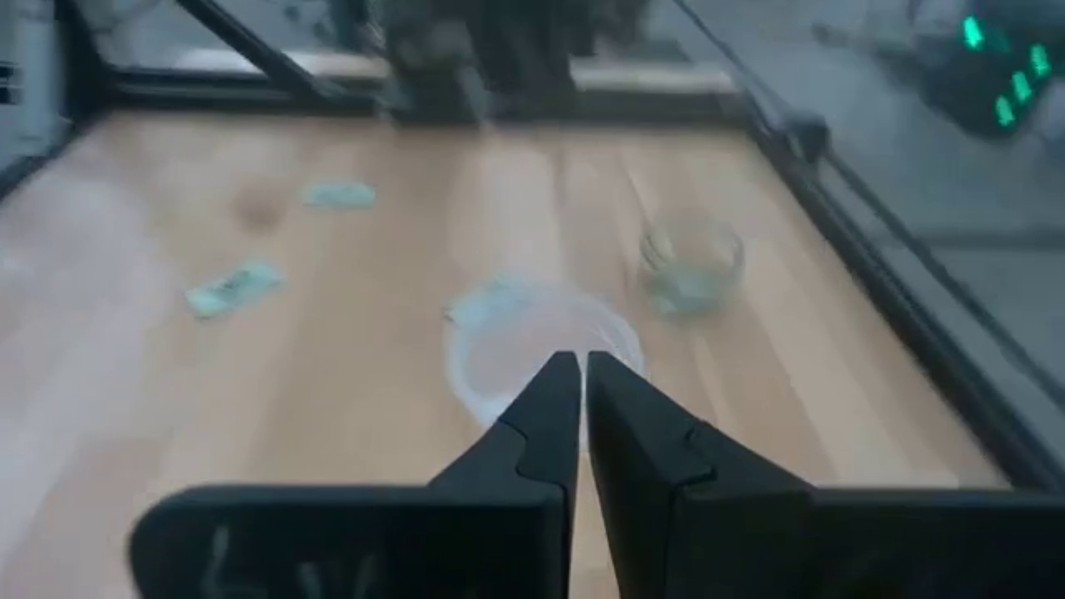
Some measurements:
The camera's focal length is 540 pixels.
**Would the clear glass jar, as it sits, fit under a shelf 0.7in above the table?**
no

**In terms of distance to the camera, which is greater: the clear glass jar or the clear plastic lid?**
Between the clear glass jar and the clear plastic lid, the one lying at greater depth is the clear glass jar.

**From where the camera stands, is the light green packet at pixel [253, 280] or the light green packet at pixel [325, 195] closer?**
Out of the light green packet at pixel [253, 280] and the light green packet at pixel [325, 195], closest to the camera is the light green packet at pixel [253, 280].

